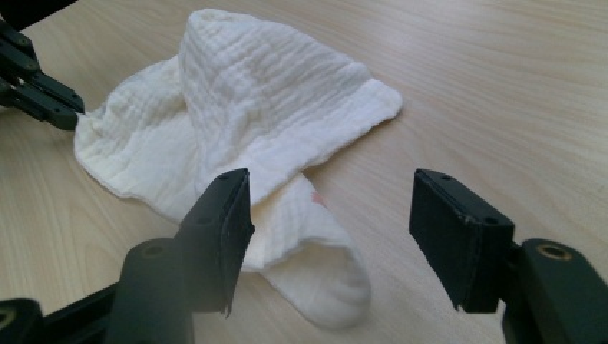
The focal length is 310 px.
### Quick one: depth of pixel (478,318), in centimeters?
13 centimeters

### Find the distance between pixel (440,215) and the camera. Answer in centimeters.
8 centimeters

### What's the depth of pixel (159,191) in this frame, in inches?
8 inches

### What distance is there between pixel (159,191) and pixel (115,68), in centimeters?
19 centimeters

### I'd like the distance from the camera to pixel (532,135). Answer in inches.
7 inches

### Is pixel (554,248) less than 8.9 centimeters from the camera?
yes

